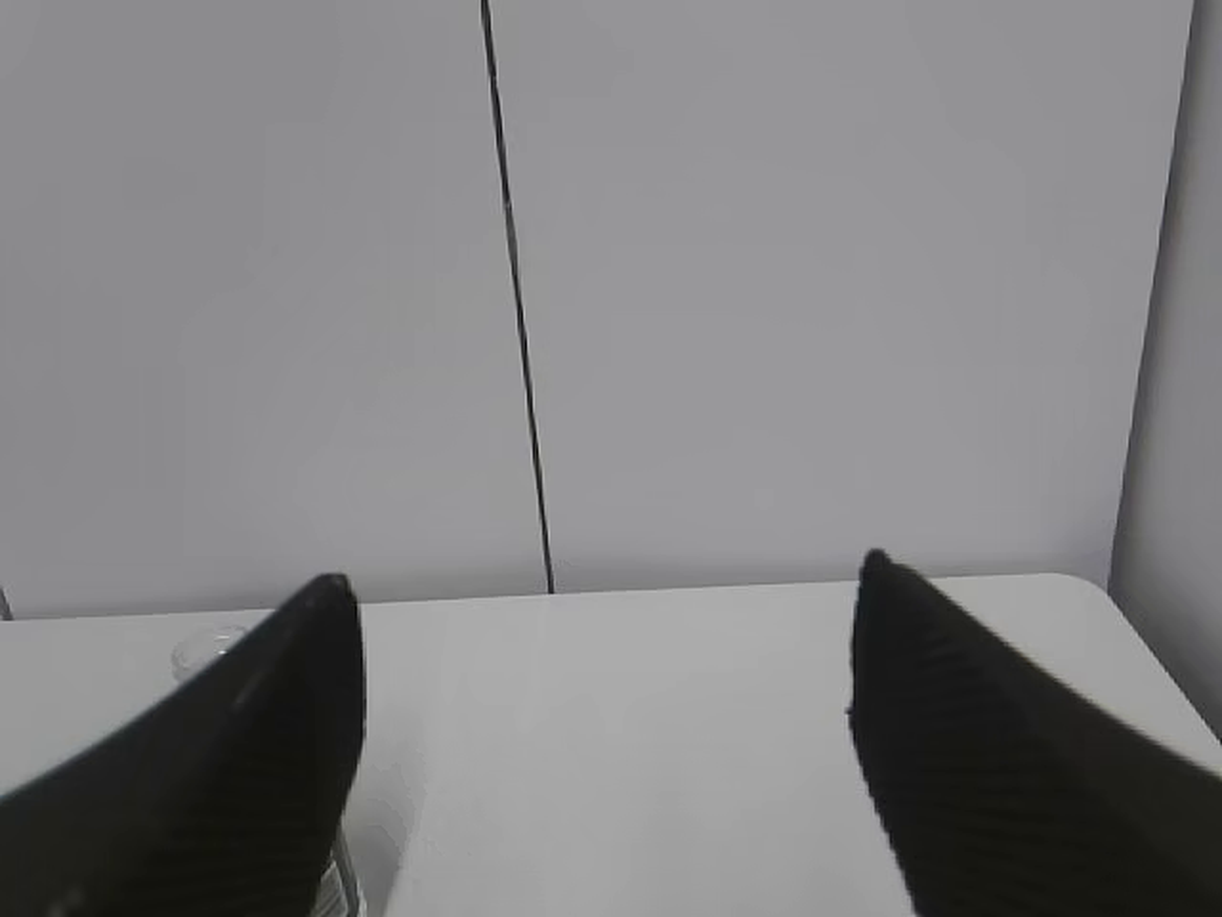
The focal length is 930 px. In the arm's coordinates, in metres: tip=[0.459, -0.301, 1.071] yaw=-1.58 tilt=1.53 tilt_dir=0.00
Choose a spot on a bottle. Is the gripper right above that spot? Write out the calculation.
Bottle: pixel (346, 887)
Spot straight below the gripper: below the image
Gap right in the image ≈ -0.123 m
Gap up in the image ≈ 0.169 m
Image right, in the arm's axes = (cos(yaw), sin(yaw)) = (cos(-1.58), sin(-1.58)) = (-0.009, -1.000)
Image up, in the arm's axes = (-sin(yaw), cos(yaw)) = (1.000, -0.009)
Move = gap right · image right + gap up · image up = -0.123 · (-0.009, -1.000) + 0.169 · (1.000, -0.009) = (0.170, 0.121) m
New position = tip + move = (0.459, -0.301) + (0.170, 0.121) = (0.629, -0.180) m
Distance to move = √(0.170² + 0.121²) = 0.209 m
Lined up (within 0.02 m)? 0.209 ≥ 0.02, so no
